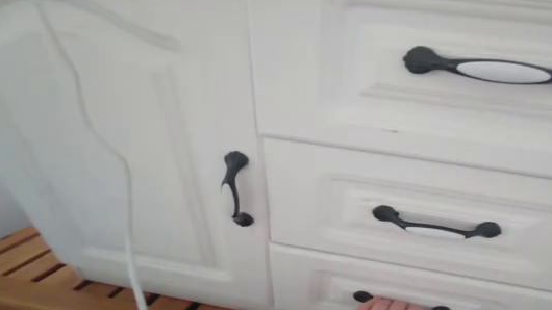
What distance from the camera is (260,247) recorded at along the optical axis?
0.463 m

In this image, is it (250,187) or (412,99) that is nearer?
(412,99)

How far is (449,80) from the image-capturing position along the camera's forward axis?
8.74 inches

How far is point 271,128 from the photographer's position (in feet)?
1.108

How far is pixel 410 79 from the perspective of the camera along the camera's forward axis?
23.7 cm

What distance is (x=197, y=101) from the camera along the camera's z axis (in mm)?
364

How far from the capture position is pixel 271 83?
308 millimetres

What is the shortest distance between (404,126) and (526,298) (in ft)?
1.129

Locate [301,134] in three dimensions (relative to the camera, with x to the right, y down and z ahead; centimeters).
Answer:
(2.6, -2.6, 32.5)

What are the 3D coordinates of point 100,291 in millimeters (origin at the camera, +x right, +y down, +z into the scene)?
(-326, 357, 724)

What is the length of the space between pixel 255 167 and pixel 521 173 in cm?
27.4

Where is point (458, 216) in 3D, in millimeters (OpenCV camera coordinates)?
(187, 84, 296)

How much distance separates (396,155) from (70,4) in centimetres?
32.6

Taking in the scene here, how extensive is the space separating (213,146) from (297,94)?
0.135 metres

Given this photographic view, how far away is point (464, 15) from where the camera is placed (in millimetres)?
200

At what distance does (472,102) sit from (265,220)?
0.308 metres

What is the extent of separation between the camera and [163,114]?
1.298 ft

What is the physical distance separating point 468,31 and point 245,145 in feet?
0.811

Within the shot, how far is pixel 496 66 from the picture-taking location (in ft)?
0.619
